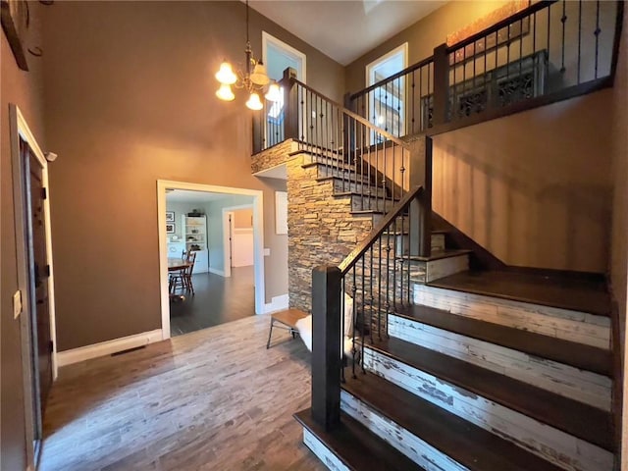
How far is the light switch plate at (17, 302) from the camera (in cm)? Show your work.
Edges: (16, 290), (17, 318)
True size ≈ 14.3 cm
Size in pixels = √((17 - 16)² + (318 - 290)²) = 28 px
Focal length ≈ 250 px
Depth = focal length · true size / size in pixels = 250 · 14.3 / 28 = 127.7 cm
